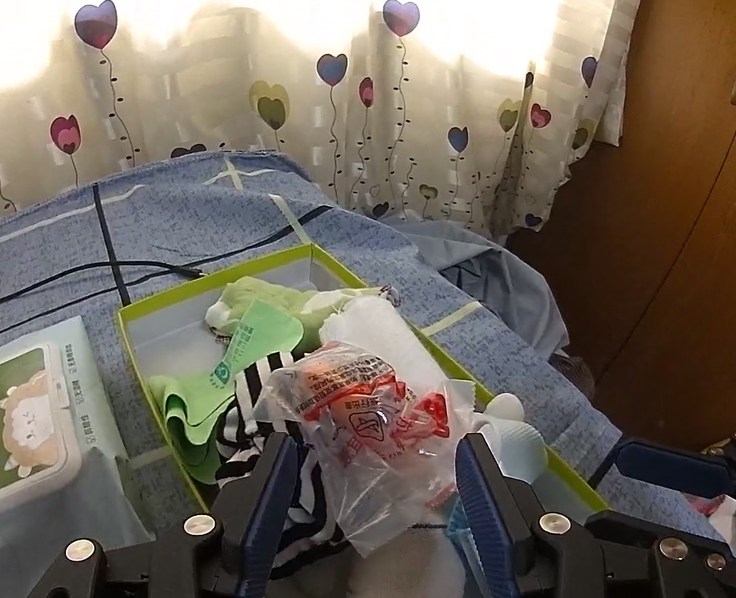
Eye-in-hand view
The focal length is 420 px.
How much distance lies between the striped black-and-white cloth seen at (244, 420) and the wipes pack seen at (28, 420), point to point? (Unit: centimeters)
10.0cm
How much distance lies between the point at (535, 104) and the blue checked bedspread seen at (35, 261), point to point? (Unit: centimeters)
84.3cm
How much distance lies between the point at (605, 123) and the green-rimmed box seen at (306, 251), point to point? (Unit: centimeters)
76.1cm
